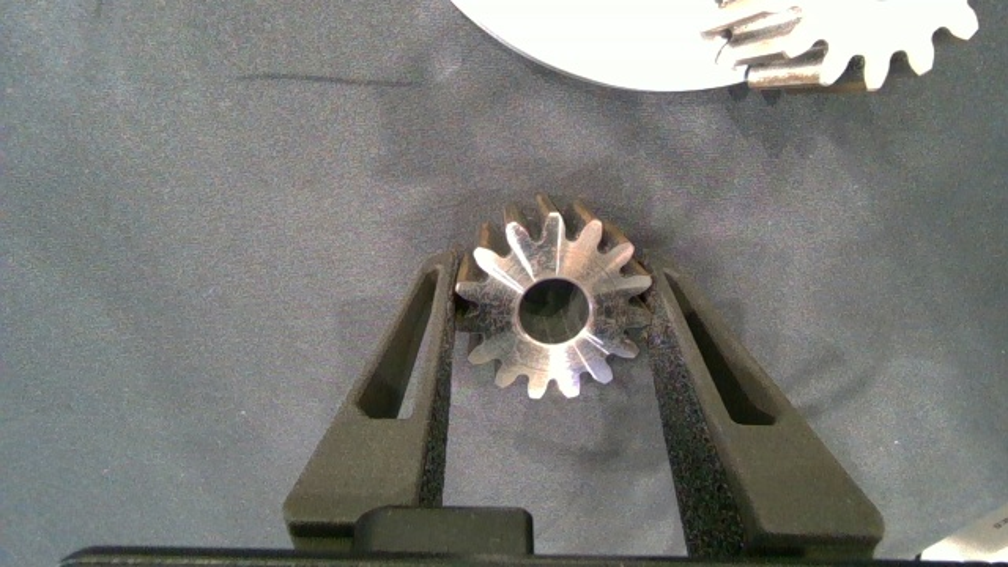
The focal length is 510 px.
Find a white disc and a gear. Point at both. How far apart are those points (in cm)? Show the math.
White disc: at (627, 44), depth ≈ 11.0 cm
Gear: at (544, 307), depth ≈ 11.9 cm
Difference across the image ≈ 6.0 cm
Depth difference = 11.9 − 11.0 = 0.9 cm
Straight-line distance = √(difference across the image² + depth difference²) = √(6.0² + 0.9²) = 6.1 cm
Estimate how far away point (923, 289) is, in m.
0.142
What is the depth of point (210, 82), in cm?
11.6
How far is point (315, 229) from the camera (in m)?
0.128
